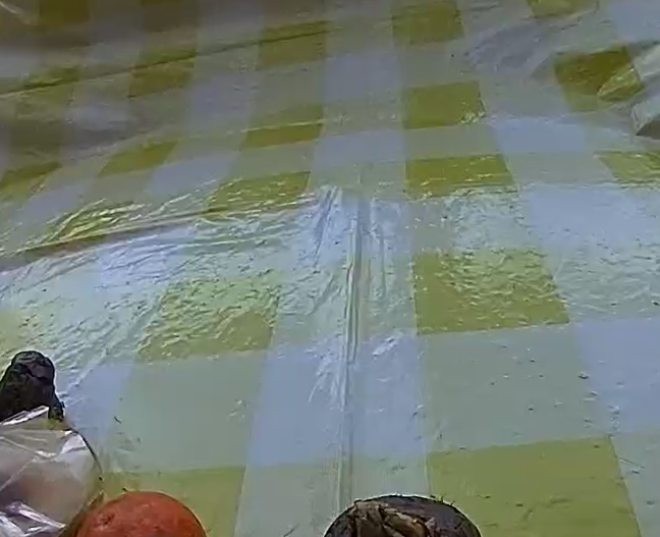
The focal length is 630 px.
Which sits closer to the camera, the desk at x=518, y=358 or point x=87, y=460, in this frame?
point x=87, y=460
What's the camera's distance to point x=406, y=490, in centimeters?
16.8 centimeters
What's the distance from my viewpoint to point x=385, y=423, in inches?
7.6 inches
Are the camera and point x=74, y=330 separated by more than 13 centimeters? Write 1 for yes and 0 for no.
1
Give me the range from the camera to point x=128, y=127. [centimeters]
50.2 centimeters
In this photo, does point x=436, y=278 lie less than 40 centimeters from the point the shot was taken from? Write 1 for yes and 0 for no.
1
